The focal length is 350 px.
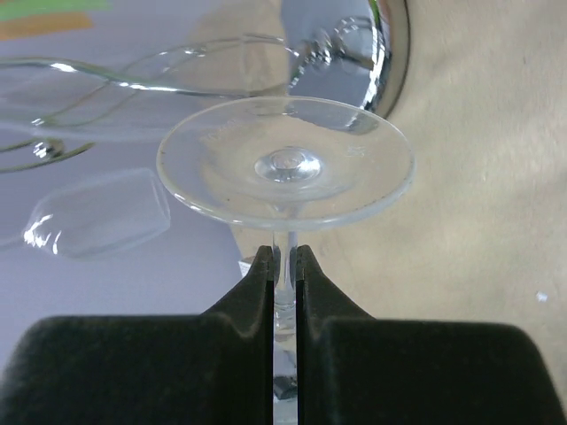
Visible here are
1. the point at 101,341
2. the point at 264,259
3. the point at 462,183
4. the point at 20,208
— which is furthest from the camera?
the point at 20,208

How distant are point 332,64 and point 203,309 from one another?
0.593 metres

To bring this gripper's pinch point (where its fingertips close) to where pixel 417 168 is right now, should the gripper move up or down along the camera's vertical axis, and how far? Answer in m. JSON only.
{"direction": "up", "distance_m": 0.053}

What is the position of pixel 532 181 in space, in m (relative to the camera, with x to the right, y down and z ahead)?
(0.138, -0.020, 0.196)

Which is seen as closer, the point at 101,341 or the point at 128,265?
the point at 101,341

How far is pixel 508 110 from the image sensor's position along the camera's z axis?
0.639 feet

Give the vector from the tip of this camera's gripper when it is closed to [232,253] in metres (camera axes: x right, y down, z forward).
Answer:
(-0.126, 0.066, 0.631)

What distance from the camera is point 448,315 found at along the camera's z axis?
0.933 feet

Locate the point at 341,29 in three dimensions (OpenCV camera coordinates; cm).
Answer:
(3.9, -14.1, 25.9)

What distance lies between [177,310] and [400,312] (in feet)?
1.690

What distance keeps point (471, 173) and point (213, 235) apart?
626 millimetres

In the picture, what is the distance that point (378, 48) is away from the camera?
0.783ft

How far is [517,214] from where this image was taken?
0.686 ft

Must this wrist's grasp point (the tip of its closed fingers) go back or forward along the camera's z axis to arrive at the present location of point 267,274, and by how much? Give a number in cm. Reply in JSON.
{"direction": "back", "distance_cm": 4.1}

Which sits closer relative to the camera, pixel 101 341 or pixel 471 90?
pixel 101 341

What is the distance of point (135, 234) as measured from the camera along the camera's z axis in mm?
726

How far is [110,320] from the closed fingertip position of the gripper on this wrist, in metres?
0.116

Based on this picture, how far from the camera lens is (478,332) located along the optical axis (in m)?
0.034

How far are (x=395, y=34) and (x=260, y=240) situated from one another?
0.439 meters

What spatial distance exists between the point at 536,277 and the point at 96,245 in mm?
727

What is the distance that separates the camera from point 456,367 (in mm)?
32

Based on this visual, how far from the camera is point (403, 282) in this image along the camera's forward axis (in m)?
0.320

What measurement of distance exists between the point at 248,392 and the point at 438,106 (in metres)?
0.231

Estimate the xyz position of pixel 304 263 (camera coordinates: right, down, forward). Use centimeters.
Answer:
(0.5, 1.6, 12.0)

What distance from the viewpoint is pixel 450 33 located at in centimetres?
20.9

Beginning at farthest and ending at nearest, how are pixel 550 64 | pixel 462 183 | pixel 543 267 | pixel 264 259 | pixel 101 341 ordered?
pixel 462 183 > pixel 543 267 > pixel 550 64 > pixel 264 259 > pixel 101 341
